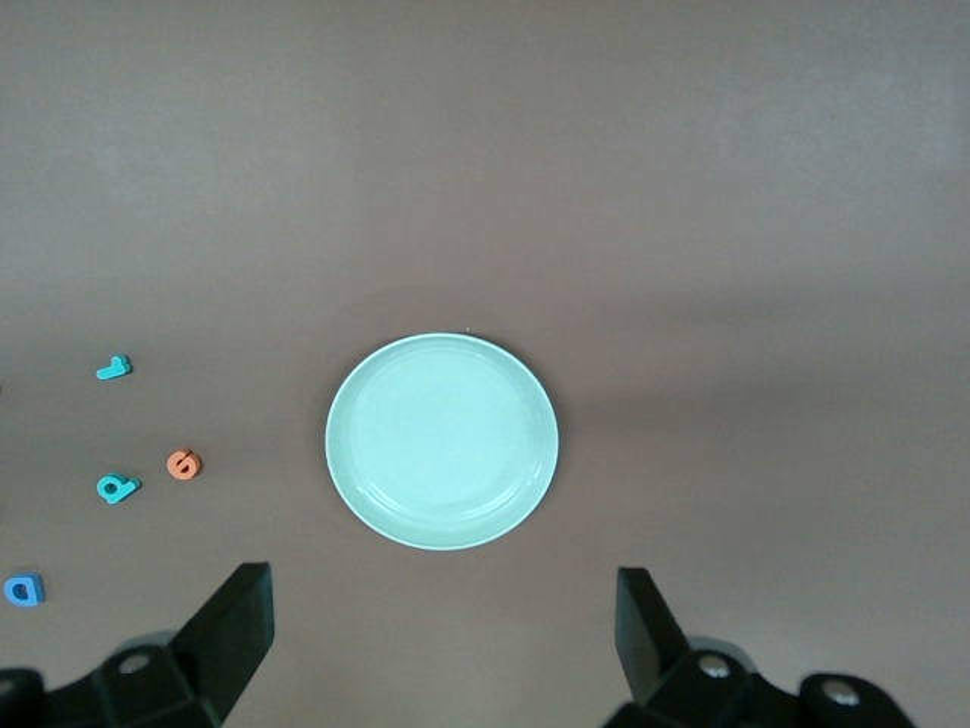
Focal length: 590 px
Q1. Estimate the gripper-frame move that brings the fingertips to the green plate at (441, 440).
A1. 27 millimeters to the left, 45 millimeters down and 344 millimeters forward

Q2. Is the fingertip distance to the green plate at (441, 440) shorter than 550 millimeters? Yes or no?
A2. yes

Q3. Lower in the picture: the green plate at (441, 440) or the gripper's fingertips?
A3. the gripper's fingertips

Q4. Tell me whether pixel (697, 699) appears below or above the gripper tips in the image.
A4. below

